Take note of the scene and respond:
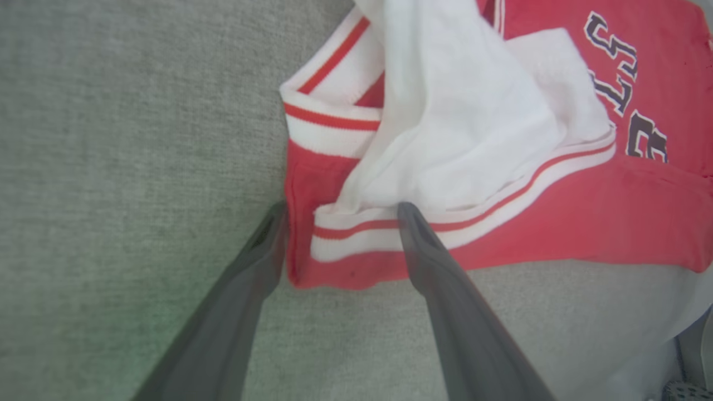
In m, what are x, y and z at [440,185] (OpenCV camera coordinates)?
(0.035, -0.002, 0.110)

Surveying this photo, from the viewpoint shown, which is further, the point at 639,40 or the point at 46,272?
the point at 639,40

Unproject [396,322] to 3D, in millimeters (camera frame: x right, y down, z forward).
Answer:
(19, 60, 124)

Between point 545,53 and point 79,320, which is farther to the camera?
point 545,53

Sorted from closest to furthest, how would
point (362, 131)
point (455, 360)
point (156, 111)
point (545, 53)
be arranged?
point (455, 360) < point (156, 111) < point (362, 131) < point (545, 53)

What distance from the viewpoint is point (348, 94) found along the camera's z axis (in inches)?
3.96

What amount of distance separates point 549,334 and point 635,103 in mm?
171

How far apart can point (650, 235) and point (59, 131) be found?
367 mm

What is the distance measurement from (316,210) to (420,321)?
7.7 centimetres

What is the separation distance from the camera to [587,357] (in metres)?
0.20

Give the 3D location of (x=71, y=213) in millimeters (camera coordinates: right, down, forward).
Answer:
(-81, 7, 76)

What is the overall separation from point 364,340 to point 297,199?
70 mm

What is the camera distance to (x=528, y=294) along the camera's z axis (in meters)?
0.16

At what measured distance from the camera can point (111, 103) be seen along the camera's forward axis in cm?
7.7

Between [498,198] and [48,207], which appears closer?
[48,207]

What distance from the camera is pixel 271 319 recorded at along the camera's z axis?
0.332ft

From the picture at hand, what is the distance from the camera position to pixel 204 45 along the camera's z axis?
0.09m

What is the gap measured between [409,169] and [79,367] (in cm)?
12.7

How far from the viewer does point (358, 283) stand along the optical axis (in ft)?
0.37

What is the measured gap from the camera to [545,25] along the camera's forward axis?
0.14 m

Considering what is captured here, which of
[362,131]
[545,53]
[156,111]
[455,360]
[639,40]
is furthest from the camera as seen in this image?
[639,40]

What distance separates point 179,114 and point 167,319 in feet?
0.22

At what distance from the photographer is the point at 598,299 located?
19.7 centimetres
